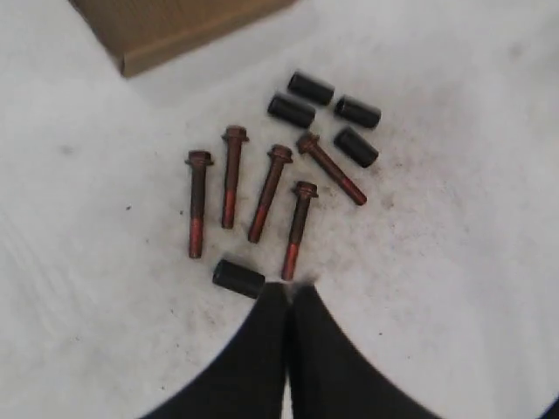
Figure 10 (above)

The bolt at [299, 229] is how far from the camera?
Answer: 322 millimetres
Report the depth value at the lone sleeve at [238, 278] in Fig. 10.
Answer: 299 millimetres
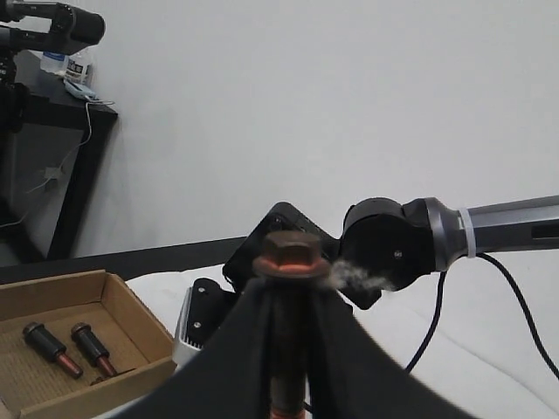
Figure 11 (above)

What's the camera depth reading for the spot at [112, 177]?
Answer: 1380 millimetres
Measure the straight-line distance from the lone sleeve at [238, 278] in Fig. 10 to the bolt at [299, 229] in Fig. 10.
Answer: 59 millimetres
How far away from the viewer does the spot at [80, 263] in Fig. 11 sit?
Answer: 585 millimetres
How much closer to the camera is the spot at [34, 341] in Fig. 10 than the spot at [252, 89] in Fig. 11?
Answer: 674 millimetres
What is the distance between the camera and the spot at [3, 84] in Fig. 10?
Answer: 279 millimetres
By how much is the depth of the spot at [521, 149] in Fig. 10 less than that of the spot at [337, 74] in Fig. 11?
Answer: 390 millimetres
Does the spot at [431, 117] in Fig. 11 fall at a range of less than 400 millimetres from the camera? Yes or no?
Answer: no
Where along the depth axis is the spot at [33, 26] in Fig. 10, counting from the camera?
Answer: 289 millimetres
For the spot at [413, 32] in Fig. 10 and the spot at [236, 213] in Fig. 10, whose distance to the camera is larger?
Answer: the spot at [413, 32] in Fig. 10
